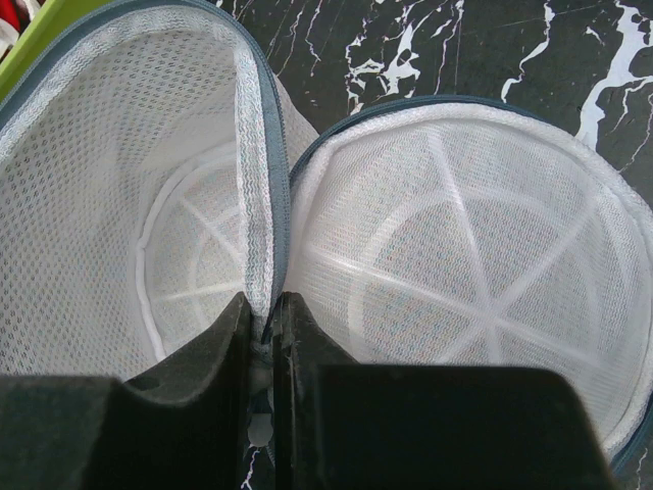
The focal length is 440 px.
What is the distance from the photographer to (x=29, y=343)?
0.586 ft

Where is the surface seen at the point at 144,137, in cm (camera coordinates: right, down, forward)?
(-8.7, -5.1, 20.3)

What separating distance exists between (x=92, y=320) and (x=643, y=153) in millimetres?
253

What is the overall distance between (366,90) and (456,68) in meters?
0.049

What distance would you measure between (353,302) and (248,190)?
2.25 inches

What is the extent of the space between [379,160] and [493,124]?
0.152ft

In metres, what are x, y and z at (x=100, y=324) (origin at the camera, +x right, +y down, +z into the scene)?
(-0.112, 0.039, 0.209)

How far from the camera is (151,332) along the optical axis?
0.230 metres

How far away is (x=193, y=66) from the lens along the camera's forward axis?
0.175 meters

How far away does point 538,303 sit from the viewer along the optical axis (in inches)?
6.83

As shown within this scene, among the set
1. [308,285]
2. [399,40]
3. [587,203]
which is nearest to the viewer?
[308,285]

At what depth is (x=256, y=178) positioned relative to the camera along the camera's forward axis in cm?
13.3

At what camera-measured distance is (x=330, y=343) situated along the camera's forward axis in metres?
0.096

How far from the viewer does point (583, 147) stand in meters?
0.178

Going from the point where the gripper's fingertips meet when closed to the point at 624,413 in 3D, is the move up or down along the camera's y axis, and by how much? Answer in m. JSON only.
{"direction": "down", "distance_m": 0.044}

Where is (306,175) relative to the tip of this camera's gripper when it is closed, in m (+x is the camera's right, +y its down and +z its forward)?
(0.013, -0.043, 0.008)

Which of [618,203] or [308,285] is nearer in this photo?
[308,285]

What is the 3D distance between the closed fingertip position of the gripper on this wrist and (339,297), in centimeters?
2.8

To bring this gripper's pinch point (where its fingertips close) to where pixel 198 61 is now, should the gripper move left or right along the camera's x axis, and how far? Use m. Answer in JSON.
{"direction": "left", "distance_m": 0.030}

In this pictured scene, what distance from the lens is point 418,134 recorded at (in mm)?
170

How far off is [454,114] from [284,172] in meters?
0.075

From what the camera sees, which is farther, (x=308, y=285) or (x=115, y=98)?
(x=115, y=98)

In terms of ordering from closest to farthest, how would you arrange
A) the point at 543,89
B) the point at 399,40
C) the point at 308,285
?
the point at 308,285 → the point at 543,89 → the point at 399,40

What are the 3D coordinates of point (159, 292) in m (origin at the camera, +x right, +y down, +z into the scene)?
(-0.092, 0.026, 0.237)

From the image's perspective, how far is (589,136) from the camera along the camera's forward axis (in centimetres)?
19.7

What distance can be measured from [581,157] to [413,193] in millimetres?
67

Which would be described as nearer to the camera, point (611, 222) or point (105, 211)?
point (611, 222)
